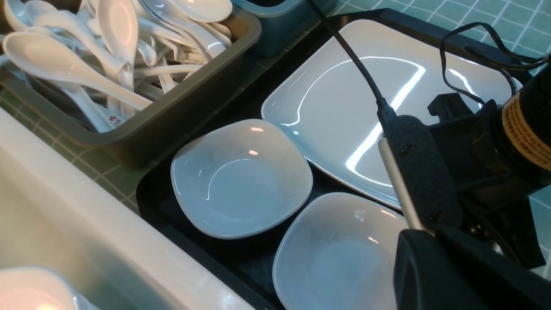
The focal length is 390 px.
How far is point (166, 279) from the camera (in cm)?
19.9
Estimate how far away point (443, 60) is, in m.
0.491
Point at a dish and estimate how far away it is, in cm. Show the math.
Location: (242, 173)
Opposite edges: (181, 208), (298, 152)
Apparent span = sqrt((298 - 181)^2 + (208 - 152)^2) = 130 px
Actual span: about 12.5 cm
Depth = focal length * actual span / apparent span = 390 * 12.5 / 130 = 37.5 cm
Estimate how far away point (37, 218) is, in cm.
37.9
